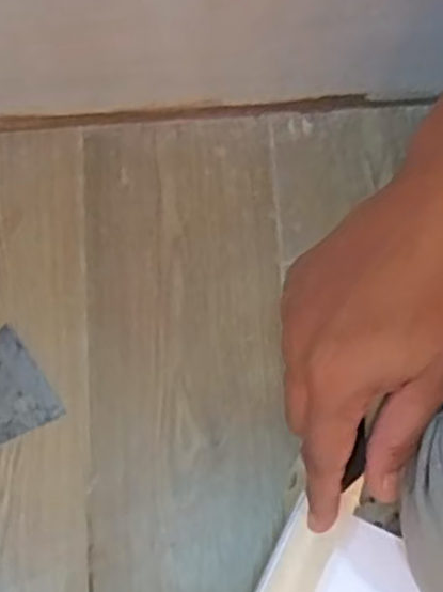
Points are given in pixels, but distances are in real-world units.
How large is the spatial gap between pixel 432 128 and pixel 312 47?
1.372 ft

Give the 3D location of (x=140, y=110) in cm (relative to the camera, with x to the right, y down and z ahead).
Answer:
(-8.3, -19.0, 79.0)

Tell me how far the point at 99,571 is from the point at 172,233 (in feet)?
1.106

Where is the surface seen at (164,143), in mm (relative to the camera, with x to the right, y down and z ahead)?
(-59, -161, 812)

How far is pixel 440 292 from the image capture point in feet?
0.969

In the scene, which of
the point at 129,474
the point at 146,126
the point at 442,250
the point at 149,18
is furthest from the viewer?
the point at 146,126

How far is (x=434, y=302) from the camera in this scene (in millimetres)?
296

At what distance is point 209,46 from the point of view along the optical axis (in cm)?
69.5

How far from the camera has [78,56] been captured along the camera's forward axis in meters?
0.700

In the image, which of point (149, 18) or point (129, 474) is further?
point (129, 474)

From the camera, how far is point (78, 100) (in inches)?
30.14

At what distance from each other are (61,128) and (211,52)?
19.8 centimetres

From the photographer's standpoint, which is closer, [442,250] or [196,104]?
[442,250]

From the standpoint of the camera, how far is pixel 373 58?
72.6cm

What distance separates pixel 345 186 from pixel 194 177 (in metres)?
0.159

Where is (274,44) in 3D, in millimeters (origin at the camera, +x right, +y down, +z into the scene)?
(50, -229, 695)

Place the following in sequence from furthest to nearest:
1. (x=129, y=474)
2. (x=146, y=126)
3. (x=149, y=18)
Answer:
(x=146, y=126) → (x=129, y=474) → (x=149, y=18)

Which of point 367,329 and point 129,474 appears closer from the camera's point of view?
point 367,329

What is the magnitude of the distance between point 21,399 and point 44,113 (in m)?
0.289

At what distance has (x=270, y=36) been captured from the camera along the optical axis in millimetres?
684

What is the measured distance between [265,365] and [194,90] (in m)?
0.282

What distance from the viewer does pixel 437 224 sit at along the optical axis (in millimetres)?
297

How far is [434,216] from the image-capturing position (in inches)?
11.78
